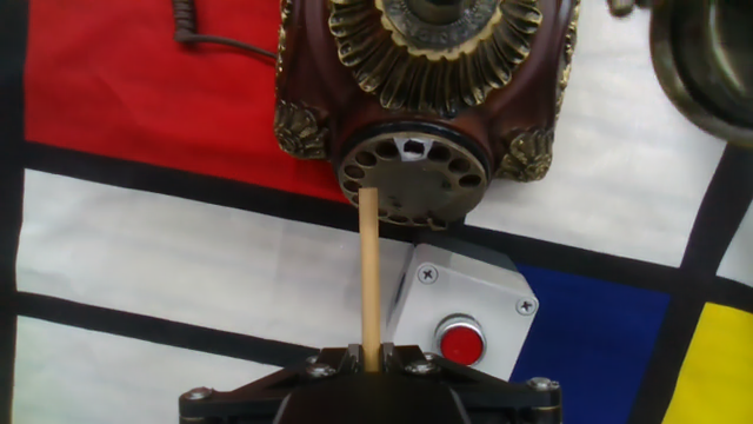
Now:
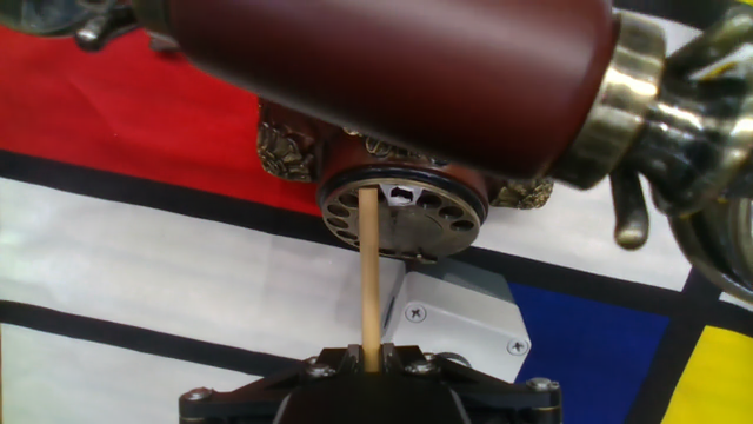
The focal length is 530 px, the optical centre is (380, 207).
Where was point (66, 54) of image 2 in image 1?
[94, 50]
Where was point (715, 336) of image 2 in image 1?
[716, 313]
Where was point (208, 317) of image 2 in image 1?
[222, 305]
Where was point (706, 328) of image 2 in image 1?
[706, 305]
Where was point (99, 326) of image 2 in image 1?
[113, 317]
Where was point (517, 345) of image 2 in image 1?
[525, 305]
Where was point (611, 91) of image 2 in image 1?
out of view
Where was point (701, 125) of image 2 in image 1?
out of view
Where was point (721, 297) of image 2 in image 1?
[718, 272]
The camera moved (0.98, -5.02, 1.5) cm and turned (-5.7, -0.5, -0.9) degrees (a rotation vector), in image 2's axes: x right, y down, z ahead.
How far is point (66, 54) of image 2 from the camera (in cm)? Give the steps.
Same point in image 1: (94, 50)
Lens distortion: small
Corrected for the turn = (94, 50) rotated by (5.7, 0.5, 0.9) degrees = (93, -13)
Parallax in y = -13 - 54 = -67 px
Pixels from centre = -13 - 207 = -220 px
Depth = (focal length · move down - pixels from centre · move ahead) / parallax = (530 · (-5.02) - (-220) · 1.5) / (-67) = (-2660.6 - (-330)) / (-67) = -2330.6 / (-67) = 34.8 cm
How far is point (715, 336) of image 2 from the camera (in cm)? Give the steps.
Same point in image 1: (716, 313)
Lens distortion: small
Corrected for the turn = (716, 313) rotated by (5.7, 0.5, 0.9) degrees = (716, 265)
Parallax in y = 265 - 336 = -71 px
Pixels from centre = 265 - 207 = 58 px
Depth = (focal length · move down - pixels from centre · move ahead) / parallax = (530 · (-5.02) - 58 · 1.5) / (-71) = (-2660.6 - 87) / (-71) = -2747.6 / (-71) = 38.7 cm
